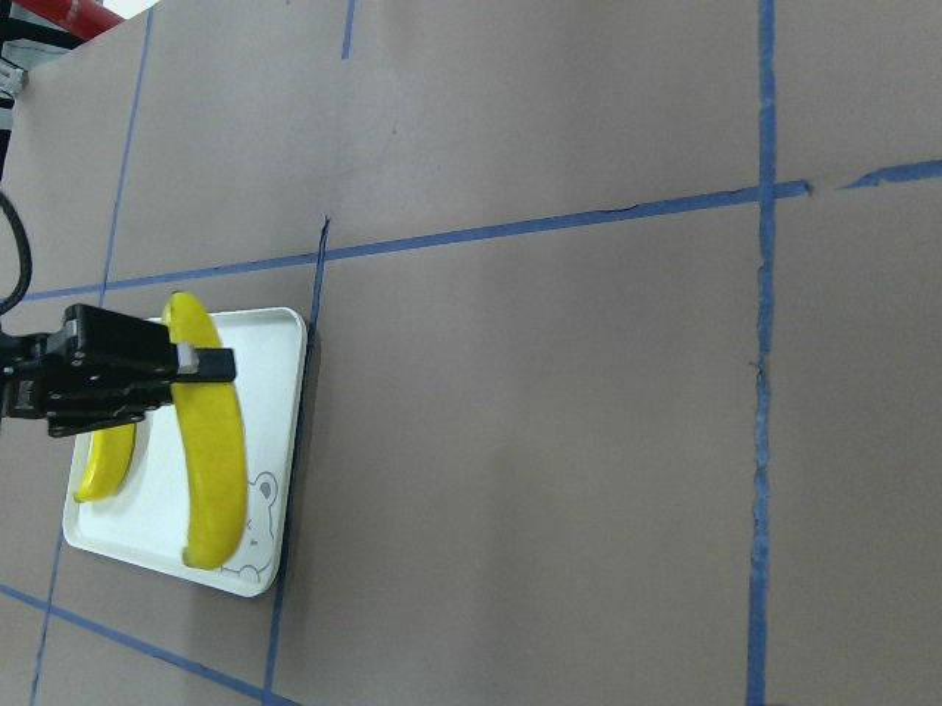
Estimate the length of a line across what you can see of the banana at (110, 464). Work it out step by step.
Physical size ≈ 4.1 cm
Opposite edges: (90, 458), (127, 470)
Size in pixels = √((127 - 90)² + (470 - 458)²) = 39 px
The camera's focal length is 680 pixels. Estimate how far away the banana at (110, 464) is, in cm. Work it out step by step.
Depth = focal length · physical size / size in pixels = 680 · 4.1 / 39 = 71.5 cm
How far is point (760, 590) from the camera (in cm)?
38.9
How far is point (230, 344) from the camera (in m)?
0.705
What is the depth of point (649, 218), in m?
0.468
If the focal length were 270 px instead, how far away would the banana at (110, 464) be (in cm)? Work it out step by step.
Depth = focal length · physical size / size in pixels = 270 · 4.1 / 39 = 28.4 cm
